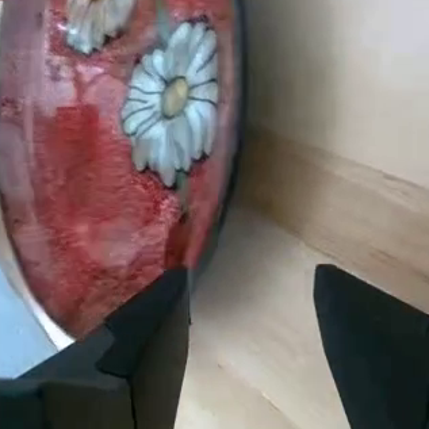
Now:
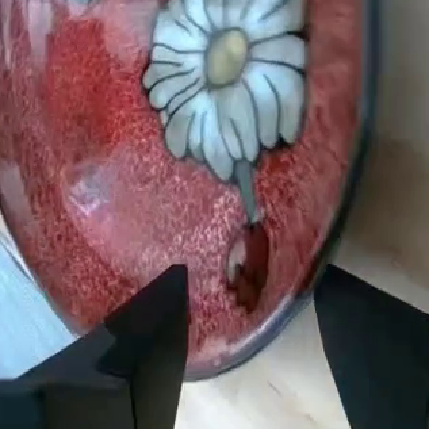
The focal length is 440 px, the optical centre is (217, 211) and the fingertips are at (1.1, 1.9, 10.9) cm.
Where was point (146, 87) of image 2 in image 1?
[123, 118]
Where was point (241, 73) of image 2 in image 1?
[183, 108]
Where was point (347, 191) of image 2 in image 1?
[232, 172]
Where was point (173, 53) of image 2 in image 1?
[142, 93]
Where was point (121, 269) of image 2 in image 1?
[94, 265]
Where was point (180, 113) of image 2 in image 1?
[143, 136]
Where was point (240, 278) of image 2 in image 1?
[169, 257]
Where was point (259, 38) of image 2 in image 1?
[194, 84]
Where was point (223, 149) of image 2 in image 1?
[170, 163]
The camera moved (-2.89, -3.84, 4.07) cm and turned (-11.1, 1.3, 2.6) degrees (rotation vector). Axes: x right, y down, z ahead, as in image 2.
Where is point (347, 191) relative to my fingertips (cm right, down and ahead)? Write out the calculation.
Match in image 1: (232, 172)
Lens distortion: small
Corrected for the turn = (232, 172) rotated by (11.1, -1.3, -2.6) degrees = (219, 83)
Parallax in x = 219 - 347 = -128 px
Pixels from centre = 219 - 217 = 2 px
Depth = (focal length × move right - pixels from centre × move ahead) / parallax = (440 × (-2.89) - 2 × 4.07) / (-128) = (-1271.6 - 8.14) / (-128) = -1279.74 / (-128) = 10.0 cm
Right of the camera = (x - centre x) × depth / focal length = (347 - 217) × 10.0 / 440 = 3.0 cm
Down from the camera = (y - centre y) × depth / focal length = (191 - 211) × 10.0 / 440 = -0.5 cm
Offset = (right, down, depth) - fingertips = (3.0, -0.5, 10.0) - (1.1, 1.9, 10.9) = (1.9, -2.4, -0.9) cm
Would closing now pinch that exact spot? no
